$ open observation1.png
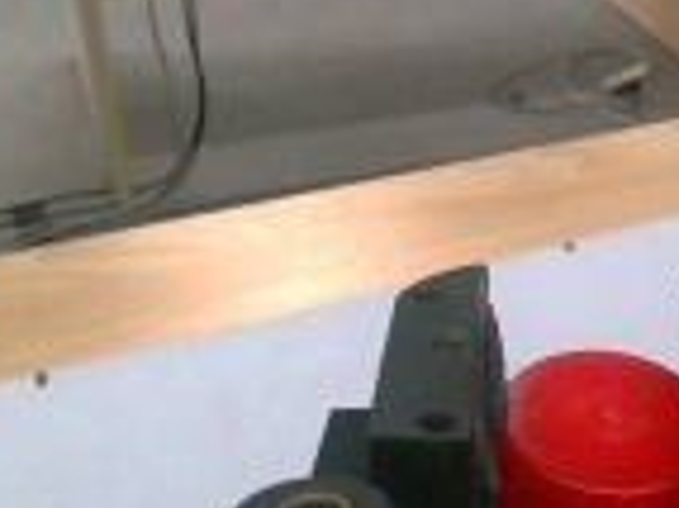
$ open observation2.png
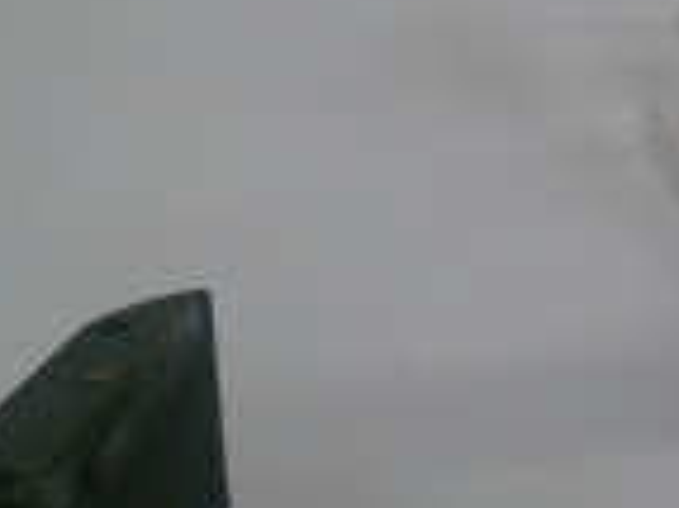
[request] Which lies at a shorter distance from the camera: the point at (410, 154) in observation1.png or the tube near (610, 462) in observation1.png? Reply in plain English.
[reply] Depth-wise, of the point at (410, 154) in observation1.png and the tube near (610, 462) in observation1.png, the nearer is the tube near (610, 462) in observation1.png.
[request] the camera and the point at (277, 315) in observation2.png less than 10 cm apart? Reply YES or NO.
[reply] NO
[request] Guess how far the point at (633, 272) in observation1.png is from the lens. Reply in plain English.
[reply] The camera sees the point at (633, 272) in observation1.png at a depth of 39.0 cm.
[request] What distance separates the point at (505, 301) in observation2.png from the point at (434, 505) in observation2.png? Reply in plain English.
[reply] The real-world distance between the point at (505, 301) in observation2.png and the point at (434, 505) in observation2.png is approximately 5.5 cm.
